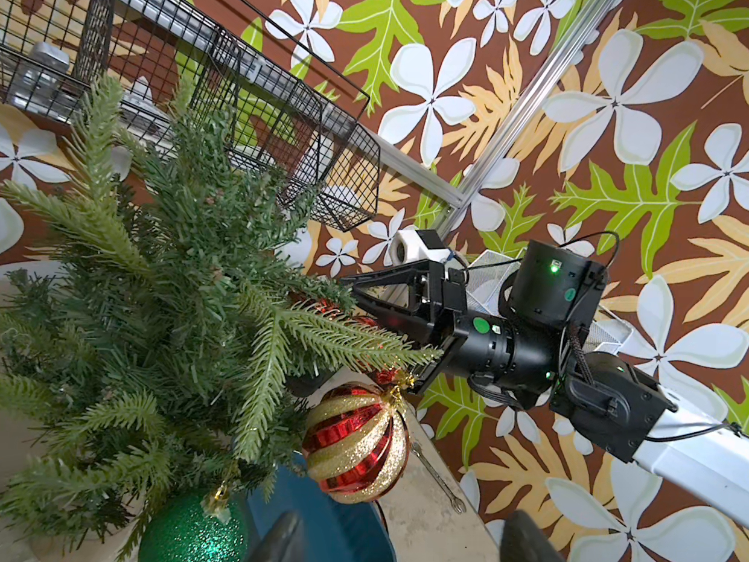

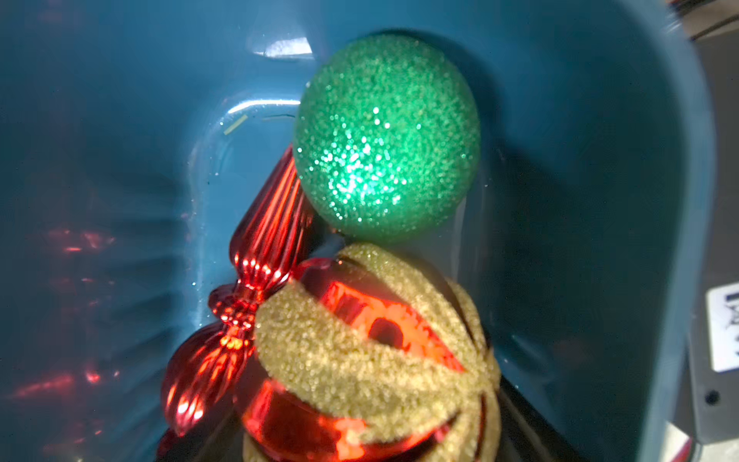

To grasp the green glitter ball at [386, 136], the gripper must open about 2.3 in.
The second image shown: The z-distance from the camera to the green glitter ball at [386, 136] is 2.8 in.
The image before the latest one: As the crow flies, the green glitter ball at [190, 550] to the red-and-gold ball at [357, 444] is 3.9 in.
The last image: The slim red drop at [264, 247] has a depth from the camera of 3.8 in.
